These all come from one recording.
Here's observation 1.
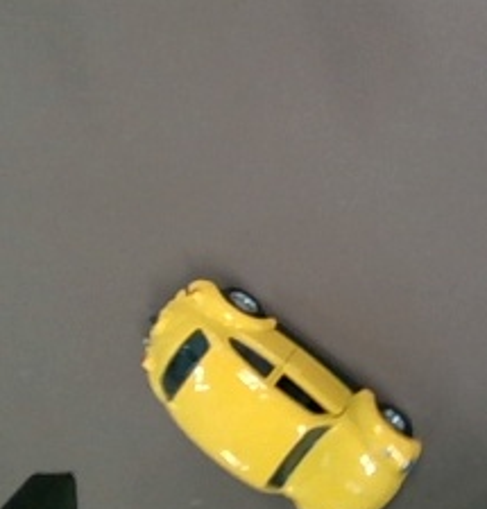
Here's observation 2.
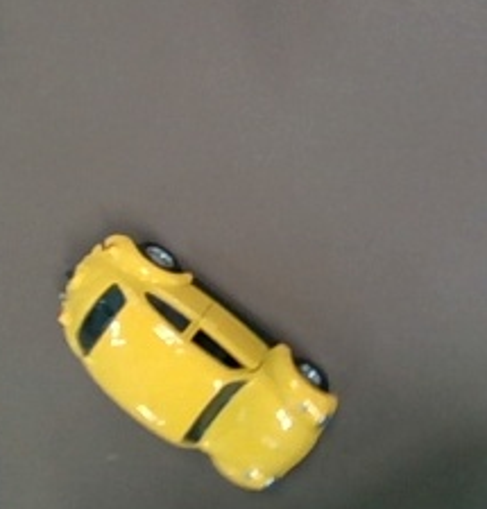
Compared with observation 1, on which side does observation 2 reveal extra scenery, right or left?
right

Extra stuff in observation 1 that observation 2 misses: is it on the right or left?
left

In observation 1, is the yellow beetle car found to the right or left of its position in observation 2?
right

